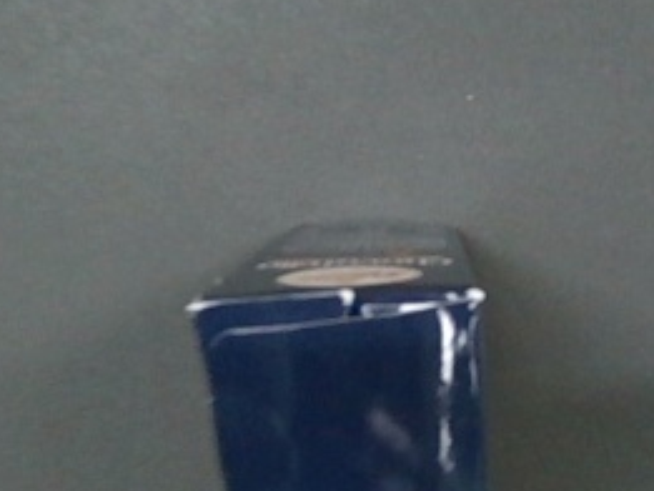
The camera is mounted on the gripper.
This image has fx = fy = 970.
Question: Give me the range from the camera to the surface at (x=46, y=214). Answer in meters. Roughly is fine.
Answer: It's about 0.23m away.

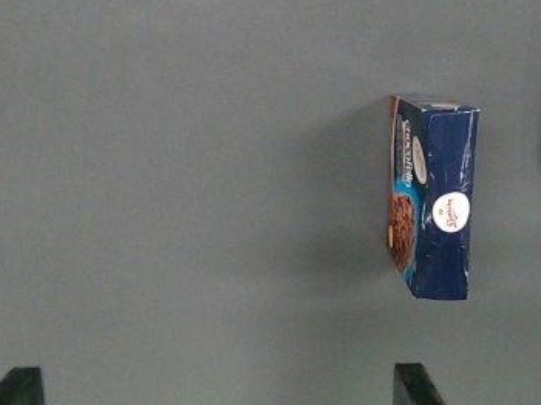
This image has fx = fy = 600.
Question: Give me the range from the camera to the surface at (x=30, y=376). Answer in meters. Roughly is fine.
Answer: It's about 0.14m away.

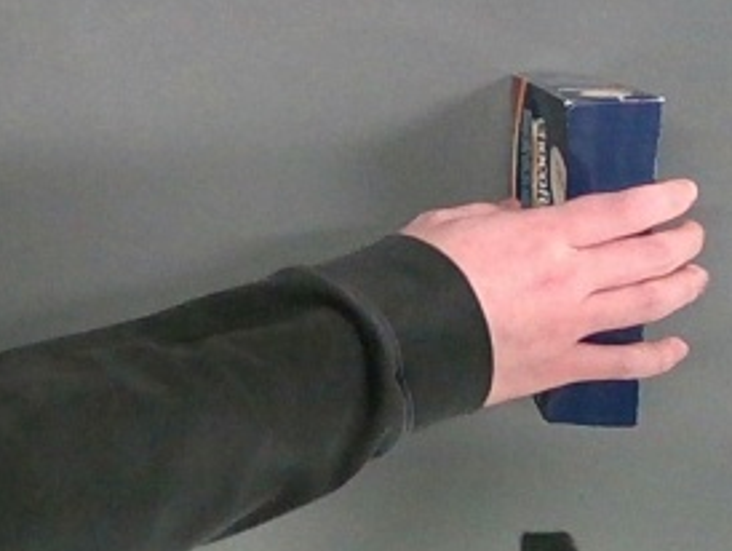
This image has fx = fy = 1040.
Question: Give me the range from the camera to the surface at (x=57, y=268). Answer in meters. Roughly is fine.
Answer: It's about 0.49m away.

